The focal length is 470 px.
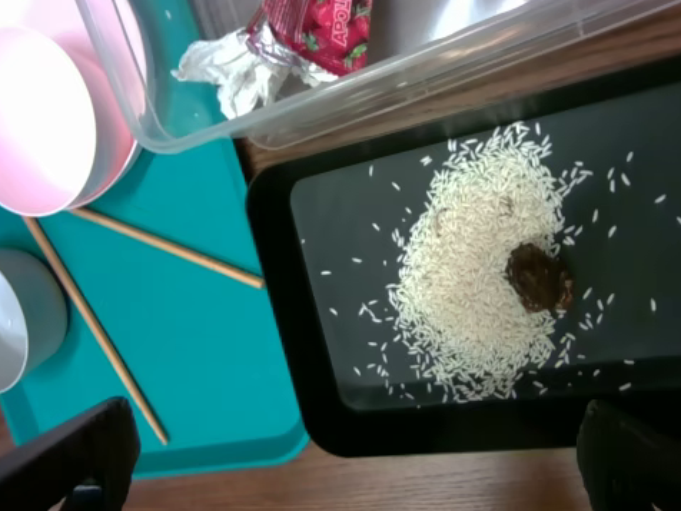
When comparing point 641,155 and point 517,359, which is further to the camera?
point 517,359

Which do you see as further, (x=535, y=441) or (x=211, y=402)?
(x=211, y=402)

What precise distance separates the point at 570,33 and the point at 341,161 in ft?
0.470

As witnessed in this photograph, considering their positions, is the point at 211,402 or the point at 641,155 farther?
the point at 211,402

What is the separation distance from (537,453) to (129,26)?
1.118 ft

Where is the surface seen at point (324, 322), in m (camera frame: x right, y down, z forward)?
(-0.011, 0.046, 0.321)

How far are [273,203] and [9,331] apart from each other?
28.8cm

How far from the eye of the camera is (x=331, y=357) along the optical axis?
1.066 feet

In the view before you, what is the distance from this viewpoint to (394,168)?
0.933 feet

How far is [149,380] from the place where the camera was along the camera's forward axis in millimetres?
382

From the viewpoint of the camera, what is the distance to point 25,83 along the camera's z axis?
12.88 inches

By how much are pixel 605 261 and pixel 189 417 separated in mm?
323

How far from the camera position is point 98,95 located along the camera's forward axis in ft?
0.935

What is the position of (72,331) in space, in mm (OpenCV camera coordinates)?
(-227, 64, 398)

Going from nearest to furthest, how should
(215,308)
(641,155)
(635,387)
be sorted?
(641,155) → (635,387) → (215,308)

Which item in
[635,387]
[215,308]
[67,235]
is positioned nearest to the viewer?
[635,387]

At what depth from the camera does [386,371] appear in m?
0.313

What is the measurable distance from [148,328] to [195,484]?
14.0 centimetres

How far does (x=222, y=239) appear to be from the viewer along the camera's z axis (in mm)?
334

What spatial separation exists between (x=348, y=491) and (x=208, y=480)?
4.83 inches

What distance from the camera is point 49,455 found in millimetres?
71

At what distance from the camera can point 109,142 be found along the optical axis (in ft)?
0.975

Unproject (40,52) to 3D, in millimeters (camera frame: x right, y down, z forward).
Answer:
(-203, -138, 317)
